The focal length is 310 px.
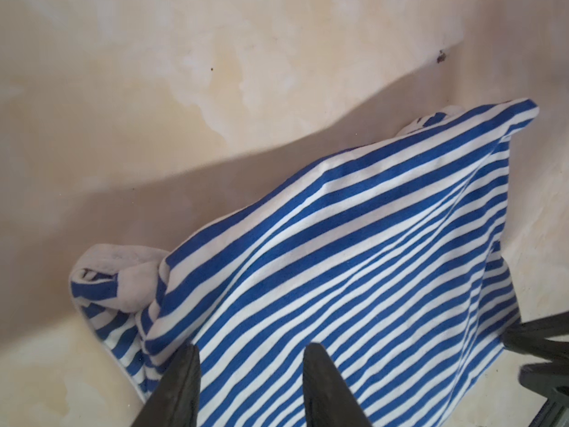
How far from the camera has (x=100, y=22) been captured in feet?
0.29

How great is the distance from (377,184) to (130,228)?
0.10 metres

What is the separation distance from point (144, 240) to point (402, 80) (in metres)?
0.15

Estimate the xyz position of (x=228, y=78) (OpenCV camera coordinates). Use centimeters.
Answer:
(-2.2, -5.0, 11.7)

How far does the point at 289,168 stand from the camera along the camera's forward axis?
0.14 m

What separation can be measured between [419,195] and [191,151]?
10.8 centimetres

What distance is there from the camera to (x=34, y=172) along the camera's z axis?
0.09m

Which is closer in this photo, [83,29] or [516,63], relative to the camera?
[83,29]

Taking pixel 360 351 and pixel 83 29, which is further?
pixel 360 351

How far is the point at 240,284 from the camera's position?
11.9cm

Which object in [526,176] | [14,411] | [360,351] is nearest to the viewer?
[14,411]

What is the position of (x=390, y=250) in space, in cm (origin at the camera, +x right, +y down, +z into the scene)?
(5.1, 1.6, 16.2)

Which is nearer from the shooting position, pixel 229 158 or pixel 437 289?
pixel 229 158

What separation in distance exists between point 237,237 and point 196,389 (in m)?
0.04

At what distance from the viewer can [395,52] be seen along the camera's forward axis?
0.543 feet

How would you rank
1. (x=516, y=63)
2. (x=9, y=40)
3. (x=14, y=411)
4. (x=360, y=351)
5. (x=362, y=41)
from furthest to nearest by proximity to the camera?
(x=516, y=63) > (x=360, y=351) > (x=362, y=41) > (x=14, y=411) > (x=9, y=40)

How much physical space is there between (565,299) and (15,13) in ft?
1.70

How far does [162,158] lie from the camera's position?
0.11m

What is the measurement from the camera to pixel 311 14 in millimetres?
132

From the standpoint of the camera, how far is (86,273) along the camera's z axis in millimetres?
95

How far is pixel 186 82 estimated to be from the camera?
0.355 ft

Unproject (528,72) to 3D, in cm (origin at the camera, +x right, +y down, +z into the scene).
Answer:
(18.1, -9.9, 24.8)

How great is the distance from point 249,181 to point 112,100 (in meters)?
0.06
